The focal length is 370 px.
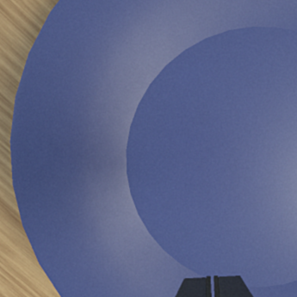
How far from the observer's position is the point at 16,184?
17.7 centimetres

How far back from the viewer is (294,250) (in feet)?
0.58

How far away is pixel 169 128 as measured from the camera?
17.8 centimetres

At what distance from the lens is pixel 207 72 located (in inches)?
6.74

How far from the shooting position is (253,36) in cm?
16.6

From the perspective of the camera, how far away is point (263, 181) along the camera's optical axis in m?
0.17

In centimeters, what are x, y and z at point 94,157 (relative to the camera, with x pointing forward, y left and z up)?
(18.0, 2.4, -0.4)

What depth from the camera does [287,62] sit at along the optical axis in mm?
164

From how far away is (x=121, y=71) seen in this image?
0.567 ft

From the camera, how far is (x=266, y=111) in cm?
16.9
